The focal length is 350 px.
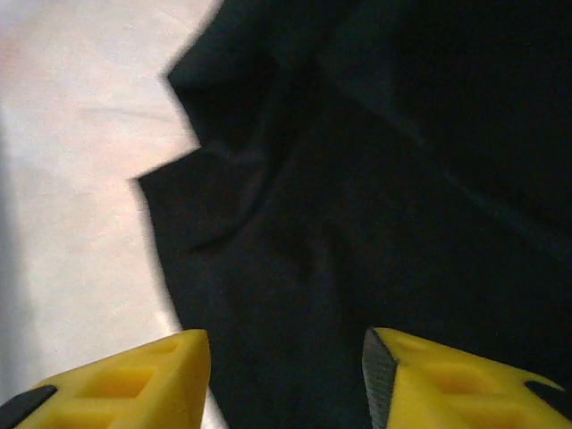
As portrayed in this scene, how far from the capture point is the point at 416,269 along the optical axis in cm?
15.6

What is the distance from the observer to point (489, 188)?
0.166 m

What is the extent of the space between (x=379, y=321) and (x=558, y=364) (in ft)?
0.216

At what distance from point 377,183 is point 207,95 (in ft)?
0.408

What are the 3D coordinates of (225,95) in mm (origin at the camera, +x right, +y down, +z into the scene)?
(-36, -78, 226)

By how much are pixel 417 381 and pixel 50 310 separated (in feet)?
0.676

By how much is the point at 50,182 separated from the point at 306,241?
7.40 inches

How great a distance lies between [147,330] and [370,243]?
120 mm

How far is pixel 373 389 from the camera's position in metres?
0.089

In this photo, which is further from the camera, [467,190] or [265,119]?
[265,119]

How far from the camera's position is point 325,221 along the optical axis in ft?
0.583

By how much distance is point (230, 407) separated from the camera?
150 millimetres

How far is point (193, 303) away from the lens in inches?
6.95

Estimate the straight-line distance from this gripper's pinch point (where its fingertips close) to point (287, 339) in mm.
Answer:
66

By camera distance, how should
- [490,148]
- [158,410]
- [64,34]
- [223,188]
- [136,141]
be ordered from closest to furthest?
1. [158,410]
2. [490,148]
3. [223,188]
4. [136,141]
5. [64,34]

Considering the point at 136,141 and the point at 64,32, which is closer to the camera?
the point at 136,141

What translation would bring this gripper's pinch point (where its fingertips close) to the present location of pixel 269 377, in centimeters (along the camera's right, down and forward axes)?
(-0.7, 3.4, 5.7)

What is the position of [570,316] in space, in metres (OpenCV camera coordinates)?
(0.114, 0.040, 0.137)

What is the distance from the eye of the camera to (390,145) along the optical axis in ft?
0.618

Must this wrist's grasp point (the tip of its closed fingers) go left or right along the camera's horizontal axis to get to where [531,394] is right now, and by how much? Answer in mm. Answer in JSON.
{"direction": "right", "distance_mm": 41}

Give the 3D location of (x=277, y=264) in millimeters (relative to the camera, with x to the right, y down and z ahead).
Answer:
(-2, 24, 174)

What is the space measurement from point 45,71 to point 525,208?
0.371m

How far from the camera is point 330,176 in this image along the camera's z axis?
188 mm

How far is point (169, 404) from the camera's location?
2.62 inches

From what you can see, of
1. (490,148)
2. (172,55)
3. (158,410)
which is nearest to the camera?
(158,410)

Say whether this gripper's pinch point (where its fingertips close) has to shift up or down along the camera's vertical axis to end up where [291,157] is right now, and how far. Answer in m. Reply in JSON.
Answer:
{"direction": "up", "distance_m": 0.068}

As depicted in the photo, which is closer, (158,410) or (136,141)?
(158,410)
